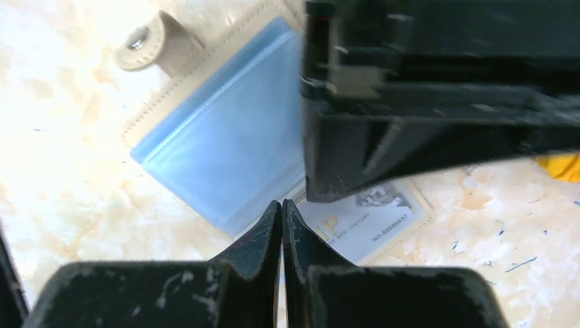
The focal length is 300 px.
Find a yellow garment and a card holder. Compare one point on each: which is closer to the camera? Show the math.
Yellow garment: pixel (561, 165), depth: about 16.9 cm
Card holder: pixel (216, 146), depth: about 13.9 cm
Depths: 13.9 < 16.9
Answer: card holder
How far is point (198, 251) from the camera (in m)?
0.177
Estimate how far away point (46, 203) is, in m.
0.155
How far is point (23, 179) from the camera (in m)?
0.149
